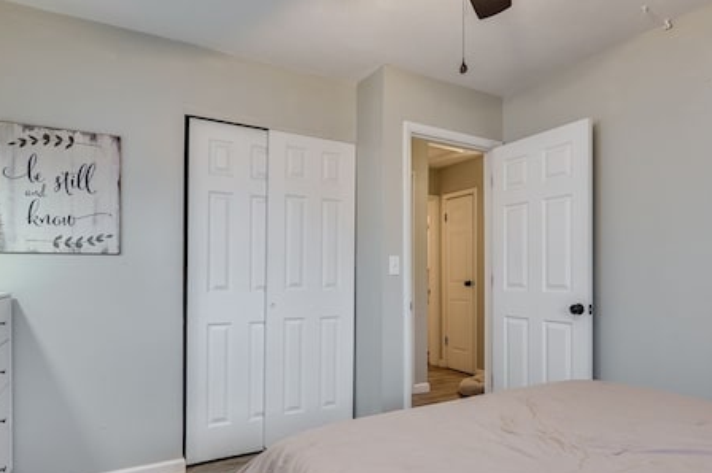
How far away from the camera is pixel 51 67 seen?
2.47 m

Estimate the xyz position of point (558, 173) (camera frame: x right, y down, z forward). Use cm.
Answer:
(126, -38, 283)

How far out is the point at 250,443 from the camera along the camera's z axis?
109 inches

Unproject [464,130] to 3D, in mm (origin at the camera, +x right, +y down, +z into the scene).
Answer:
(776, -734, 3270)

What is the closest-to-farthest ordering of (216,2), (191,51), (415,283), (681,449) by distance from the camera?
(681,449), (216,2), (191,51), (415,283)

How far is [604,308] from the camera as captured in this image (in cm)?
268

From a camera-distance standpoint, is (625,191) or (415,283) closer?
(625,191)

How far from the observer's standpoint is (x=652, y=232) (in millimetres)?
2483

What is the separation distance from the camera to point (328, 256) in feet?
10.2

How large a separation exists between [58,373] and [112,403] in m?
0.30

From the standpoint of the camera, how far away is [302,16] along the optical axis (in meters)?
2.49

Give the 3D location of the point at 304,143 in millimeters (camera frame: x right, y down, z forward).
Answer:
(-334, -602, 3099)

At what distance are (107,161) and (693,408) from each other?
2.85 meters

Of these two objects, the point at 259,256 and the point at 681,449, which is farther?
the point at 259,256

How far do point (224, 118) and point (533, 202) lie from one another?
6.63ft

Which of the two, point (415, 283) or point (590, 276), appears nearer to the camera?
point (590, 276)

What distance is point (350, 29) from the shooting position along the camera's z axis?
2.60 meters

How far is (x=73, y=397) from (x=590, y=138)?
3179mm

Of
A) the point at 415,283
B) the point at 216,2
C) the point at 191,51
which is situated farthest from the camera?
the point at 415,283

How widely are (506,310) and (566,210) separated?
790mm

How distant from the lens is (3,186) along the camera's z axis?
230 cm

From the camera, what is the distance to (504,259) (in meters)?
3.15

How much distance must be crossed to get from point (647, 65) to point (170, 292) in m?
2.97
